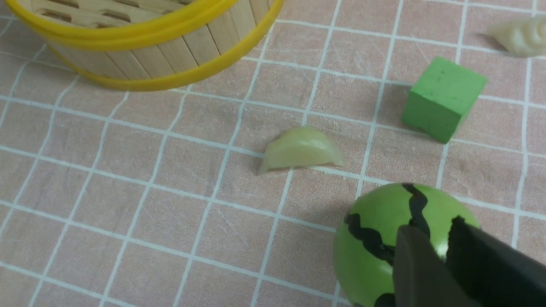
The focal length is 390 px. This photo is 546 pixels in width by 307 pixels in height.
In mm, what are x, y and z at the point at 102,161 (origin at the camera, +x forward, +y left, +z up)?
(292, 134, 0)

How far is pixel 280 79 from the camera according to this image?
30.0 centimetres

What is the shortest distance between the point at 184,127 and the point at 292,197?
0.326ft

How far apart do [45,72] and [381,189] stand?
11.62 inches

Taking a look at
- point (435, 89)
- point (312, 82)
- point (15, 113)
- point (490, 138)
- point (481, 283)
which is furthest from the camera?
point (15, 113)

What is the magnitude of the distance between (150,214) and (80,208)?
0.177 ft

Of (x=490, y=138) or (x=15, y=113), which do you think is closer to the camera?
(x=490, y=138)

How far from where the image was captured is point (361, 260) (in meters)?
0.18

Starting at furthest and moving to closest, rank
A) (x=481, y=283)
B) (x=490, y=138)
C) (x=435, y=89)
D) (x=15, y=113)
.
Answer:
(x=15, y=113) → (x=490, y=138) → (x=435, y=89) → (x=481, y=283)

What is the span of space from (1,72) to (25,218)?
0.14 m

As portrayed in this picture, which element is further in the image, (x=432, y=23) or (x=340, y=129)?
(x=432, y=23)

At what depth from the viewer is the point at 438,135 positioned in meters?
0.26

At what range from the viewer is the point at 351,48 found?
302mm

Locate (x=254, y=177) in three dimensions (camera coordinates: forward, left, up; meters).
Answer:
(0.273, 0.019, -0.012)

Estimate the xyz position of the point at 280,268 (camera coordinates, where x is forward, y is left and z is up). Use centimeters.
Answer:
(24.8, 0.0, -6.9)

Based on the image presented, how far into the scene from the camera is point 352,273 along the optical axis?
18.6 centimetres

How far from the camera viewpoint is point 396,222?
7.02 inches

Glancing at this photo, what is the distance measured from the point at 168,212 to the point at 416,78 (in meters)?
0.20

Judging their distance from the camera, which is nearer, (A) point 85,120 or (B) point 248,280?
(B) point 248,280

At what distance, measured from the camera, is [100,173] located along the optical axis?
0.29 m

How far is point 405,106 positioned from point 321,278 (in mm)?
124

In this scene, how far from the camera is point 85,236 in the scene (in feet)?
0.90

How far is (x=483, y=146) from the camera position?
0.854 ft
